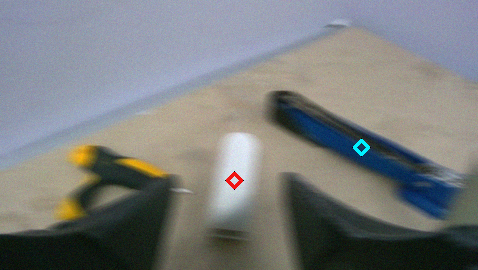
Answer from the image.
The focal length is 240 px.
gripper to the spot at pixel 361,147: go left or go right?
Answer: right
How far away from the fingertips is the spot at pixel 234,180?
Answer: 0.4cm
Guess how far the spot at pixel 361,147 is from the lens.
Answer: 20.2cm
